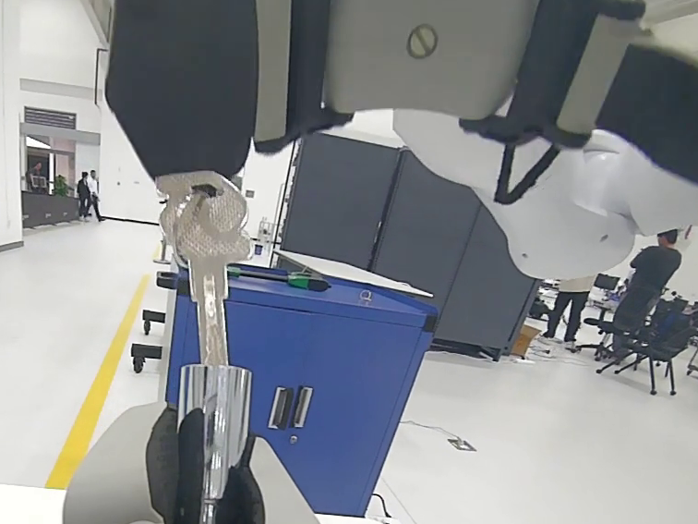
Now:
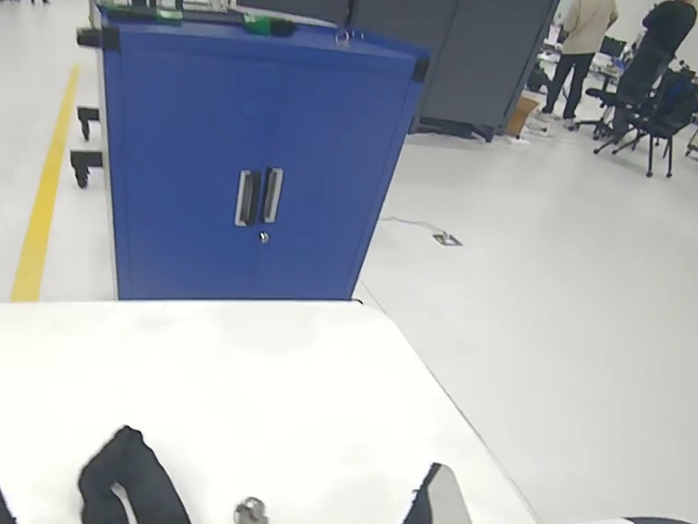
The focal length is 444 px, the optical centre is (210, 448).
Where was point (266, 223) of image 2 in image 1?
[296, 427]
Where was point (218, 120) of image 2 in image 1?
[261, 348]
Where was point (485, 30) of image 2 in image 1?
[488, 275]
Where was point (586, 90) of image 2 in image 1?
[584, 319]
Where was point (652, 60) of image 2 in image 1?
[643, 295]
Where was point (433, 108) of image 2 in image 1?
[444, 332]
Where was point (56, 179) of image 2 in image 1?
[116, 363]
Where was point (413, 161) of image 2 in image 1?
[428, 375]
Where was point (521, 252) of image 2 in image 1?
[534, 460]
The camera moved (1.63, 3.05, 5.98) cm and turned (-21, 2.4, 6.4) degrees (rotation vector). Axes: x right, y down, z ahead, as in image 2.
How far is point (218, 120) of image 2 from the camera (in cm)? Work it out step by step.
In image 1: (261, 348)
Lens distortion: too large to triangulate
Estimated depth ≈ 82.9 cm
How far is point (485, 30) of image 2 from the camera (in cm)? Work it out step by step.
In image 1: (488, 275)
Lens distortion: too large to triangulate
Estimated depth ≈ 316.1 cm
